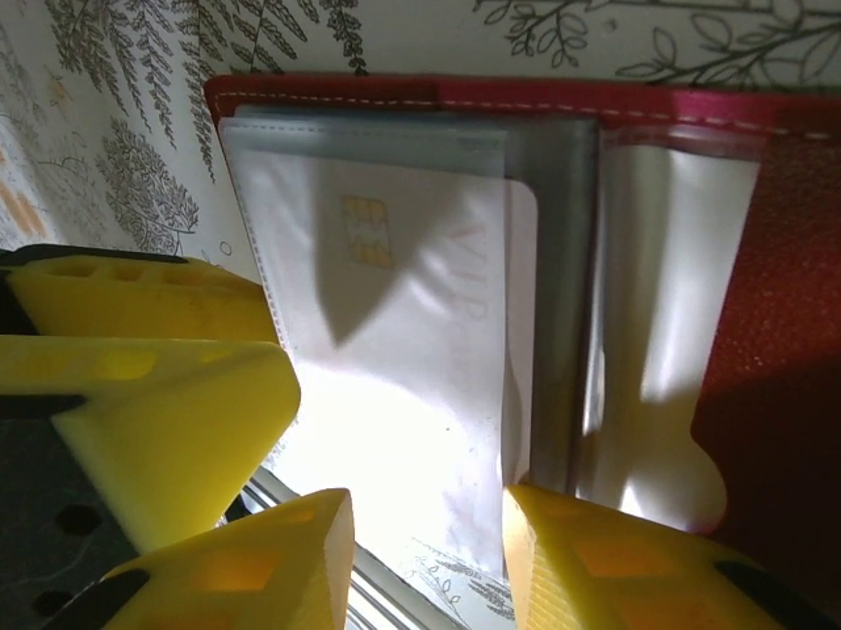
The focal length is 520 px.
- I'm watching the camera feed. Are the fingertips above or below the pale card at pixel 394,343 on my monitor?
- Below
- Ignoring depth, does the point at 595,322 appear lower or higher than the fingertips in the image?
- Higher
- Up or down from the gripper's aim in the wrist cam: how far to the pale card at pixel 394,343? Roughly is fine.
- Up: 1 inch
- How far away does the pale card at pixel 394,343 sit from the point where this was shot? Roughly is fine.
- 4 inches
